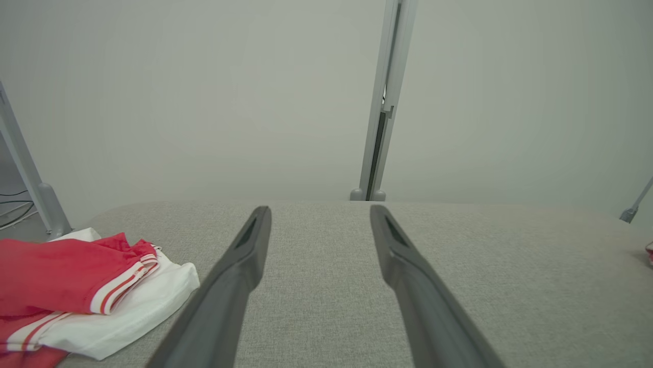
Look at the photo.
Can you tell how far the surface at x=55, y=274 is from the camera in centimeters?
21.9 cm.

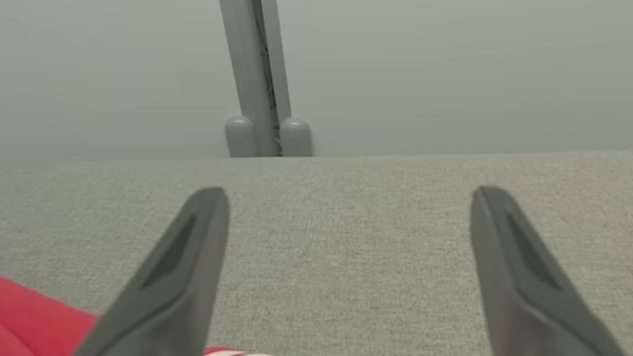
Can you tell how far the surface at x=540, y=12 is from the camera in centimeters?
64.3 cm.

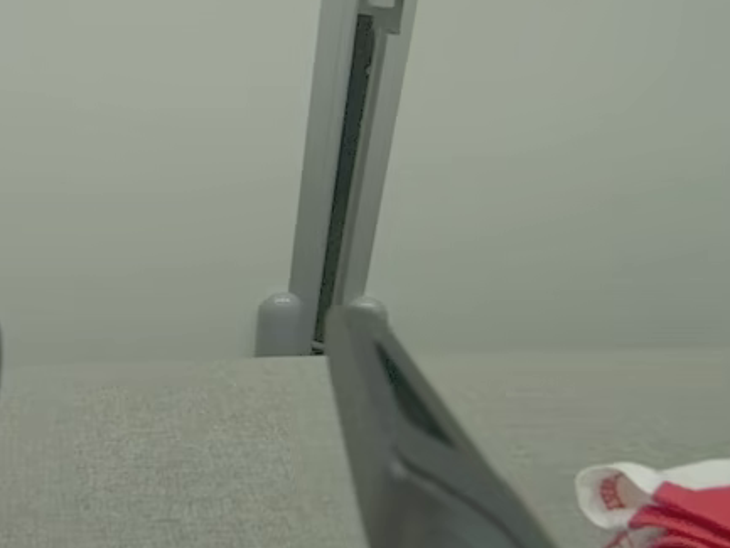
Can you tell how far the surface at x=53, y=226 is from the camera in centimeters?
65.1 cm.

